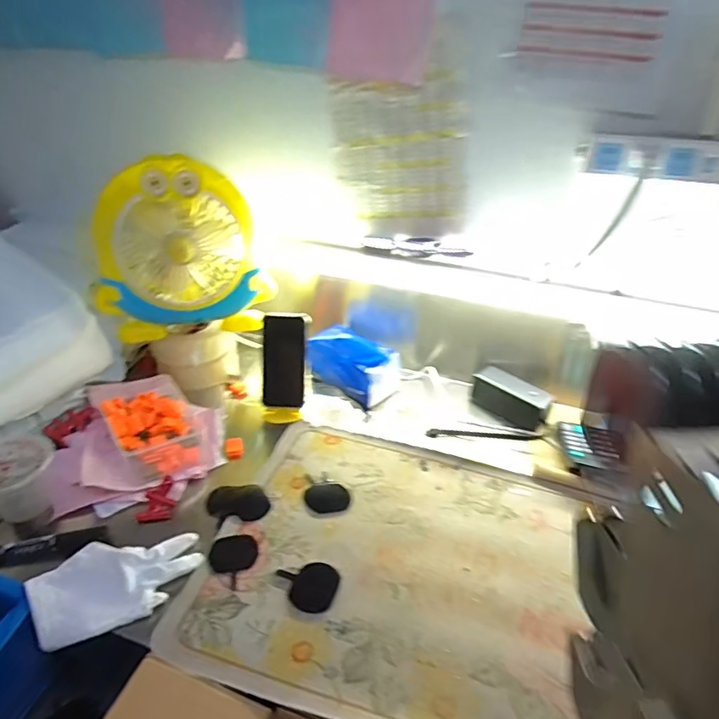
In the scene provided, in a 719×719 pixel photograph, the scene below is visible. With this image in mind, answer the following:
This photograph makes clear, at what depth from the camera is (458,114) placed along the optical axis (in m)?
0.748

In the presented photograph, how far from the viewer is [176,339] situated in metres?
0.865

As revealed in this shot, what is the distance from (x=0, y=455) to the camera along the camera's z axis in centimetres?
56.8

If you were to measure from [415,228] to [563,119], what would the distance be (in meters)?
0.257

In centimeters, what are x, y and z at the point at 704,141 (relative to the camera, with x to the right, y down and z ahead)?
(43.5, -27.5, 64.7)

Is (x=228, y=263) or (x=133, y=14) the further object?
(x=133, y=14)

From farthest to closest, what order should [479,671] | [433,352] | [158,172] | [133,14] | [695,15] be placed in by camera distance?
[133,14], [433,352], [158,172], [695,15], [479,671]

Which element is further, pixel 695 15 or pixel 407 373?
pixel 407 373

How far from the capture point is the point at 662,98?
64.9 cm

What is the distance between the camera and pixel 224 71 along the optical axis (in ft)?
2.849

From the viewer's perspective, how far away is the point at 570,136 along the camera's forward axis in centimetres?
71.4

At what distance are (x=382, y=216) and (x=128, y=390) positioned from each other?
19.38 inches

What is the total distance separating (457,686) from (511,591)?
0.124 metres

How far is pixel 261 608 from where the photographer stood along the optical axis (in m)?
0.536

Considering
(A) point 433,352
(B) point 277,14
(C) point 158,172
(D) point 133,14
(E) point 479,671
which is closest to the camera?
(E) point 479,671

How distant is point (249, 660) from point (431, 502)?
0.960 feet

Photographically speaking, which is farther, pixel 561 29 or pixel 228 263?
pixel 228 263

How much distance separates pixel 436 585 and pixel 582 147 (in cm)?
60.8

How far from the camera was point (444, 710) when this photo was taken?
0.471 meters

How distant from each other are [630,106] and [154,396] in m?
0.785

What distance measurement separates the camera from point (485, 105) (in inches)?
28.84

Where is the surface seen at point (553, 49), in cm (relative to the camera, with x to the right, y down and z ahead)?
(25.5, -40.7, 67.4)

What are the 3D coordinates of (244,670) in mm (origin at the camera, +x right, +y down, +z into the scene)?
(-110, 298, 483)
